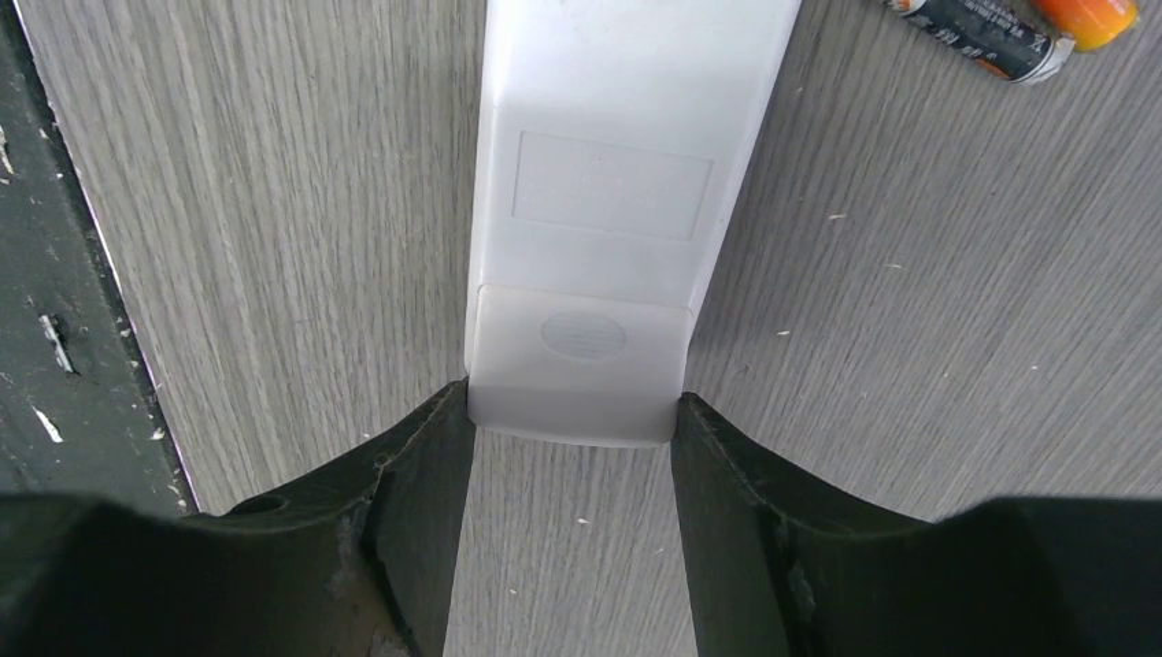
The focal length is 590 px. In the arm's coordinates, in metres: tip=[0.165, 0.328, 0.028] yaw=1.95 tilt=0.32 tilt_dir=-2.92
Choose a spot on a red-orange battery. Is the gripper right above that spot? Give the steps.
Red-orange battery: at (1095, 33)
Spot straight below the gripper: (572, 397)
Error right in the picture ≈ 0.101 m
Error up in the picture ≈ 0.083 m
Picture right, in the arm's axes = (cos(yaw), sin(yaw)) = (cos(1.95), sin(1.95)) = (-0.370, 0.929)
Picture up, in the arm's axes = (-sin(yaw), cos(yaw)) = (-0.929, -0.370)
Move = error right × picture right + error up × picture up = 0.101 × (-0.370, 0.929) + 0.083 × (-0.929, -0.370) = (-0.114, 0.063) m
Target = tip + move = (0.165, 0.328) + (-0.114, 0.063) = (0.051, 0.391) m
Distance to move = √((-0.114)² + 0.063²) = 0.130 m
Lined up (within 0.02 m)? 0.130 ≥ 0.02, so no
